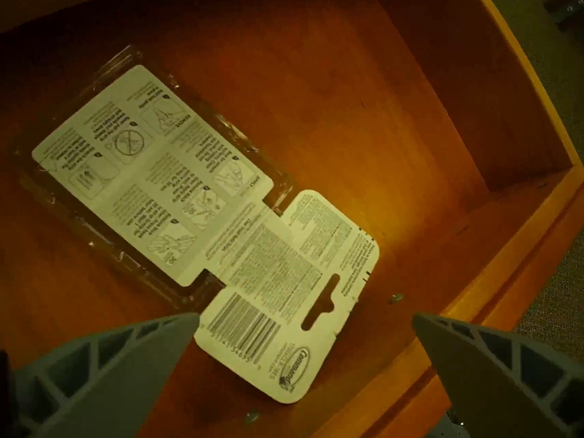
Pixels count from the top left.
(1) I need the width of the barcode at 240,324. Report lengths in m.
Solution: 0.026 meters
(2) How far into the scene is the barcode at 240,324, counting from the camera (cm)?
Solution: 14.8 centimeters
